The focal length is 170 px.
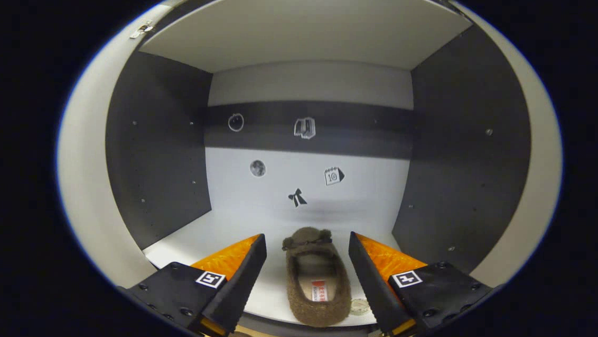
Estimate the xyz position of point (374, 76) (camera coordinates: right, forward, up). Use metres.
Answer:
(0.158, 0.283, 0.221)

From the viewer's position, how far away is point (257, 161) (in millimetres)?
376

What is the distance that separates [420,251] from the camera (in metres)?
0.197

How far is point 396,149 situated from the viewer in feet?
1.006

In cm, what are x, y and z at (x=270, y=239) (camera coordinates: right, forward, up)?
(-6.6, 34.7, -18.2)

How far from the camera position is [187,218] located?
33.9cm

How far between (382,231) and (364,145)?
0.243m

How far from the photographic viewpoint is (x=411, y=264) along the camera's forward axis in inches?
2.97

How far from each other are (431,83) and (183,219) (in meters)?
0.612

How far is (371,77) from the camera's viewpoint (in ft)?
0.936

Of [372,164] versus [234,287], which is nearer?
[234,287]

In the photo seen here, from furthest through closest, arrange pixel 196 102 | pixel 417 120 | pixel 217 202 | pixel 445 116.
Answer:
pixel 217 202
pixel 196 102
pixel 417 120
pixel 445 116

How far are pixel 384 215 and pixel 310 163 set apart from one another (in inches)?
8.62

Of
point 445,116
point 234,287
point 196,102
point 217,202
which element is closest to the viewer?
point 234,287

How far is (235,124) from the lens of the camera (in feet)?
1.209

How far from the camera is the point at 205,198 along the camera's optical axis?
1.361 feet

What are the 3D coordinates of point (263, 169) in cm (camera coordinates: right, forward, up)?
(-8.0, 37.7, -0.3)

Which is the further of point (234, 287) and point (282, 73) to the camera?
point (282, 73)

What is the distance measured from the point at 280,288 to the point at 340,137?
332mm

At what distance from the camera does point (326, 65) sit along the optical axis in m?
0.301

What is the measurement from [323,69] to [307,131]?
0.164 metres

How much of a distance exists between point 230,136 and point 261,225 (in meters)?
0.260
